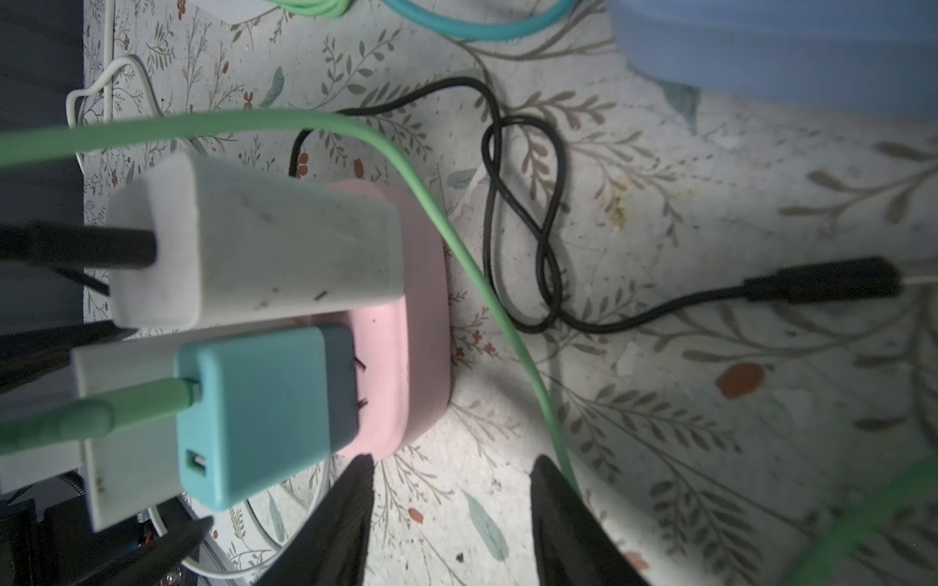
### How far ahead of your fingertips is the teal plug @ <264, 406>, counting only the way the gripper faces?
Approximately 0.5 cm

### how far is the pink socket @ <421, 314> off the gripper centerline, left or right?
0.9 cm to the left

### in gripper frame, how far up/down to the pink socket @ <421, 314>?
2.8 cm up

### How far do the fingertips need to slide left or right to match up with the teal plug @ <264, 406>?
5.0 cm to the left

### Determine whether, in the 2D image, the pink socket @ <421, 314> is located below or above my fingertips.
Above

